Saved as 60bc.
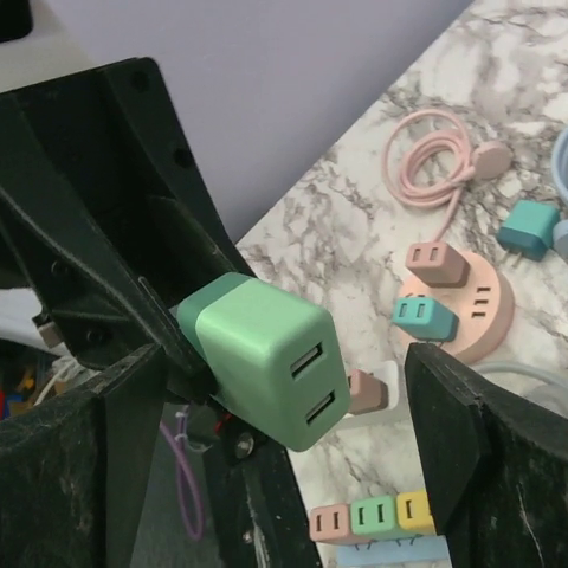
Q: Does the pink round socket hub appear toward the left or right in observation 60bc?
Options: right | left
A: right
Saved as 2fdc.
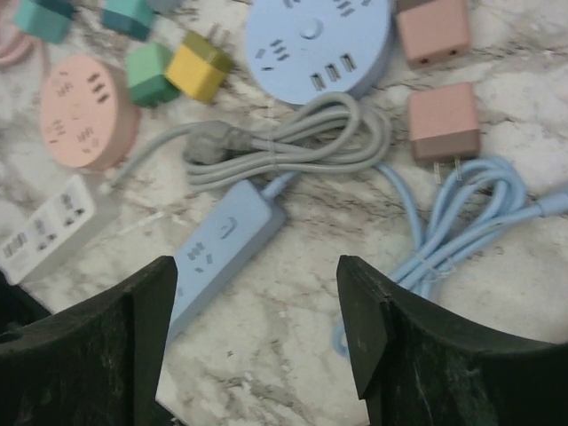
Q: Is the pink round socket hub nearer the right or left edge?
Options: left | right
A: left
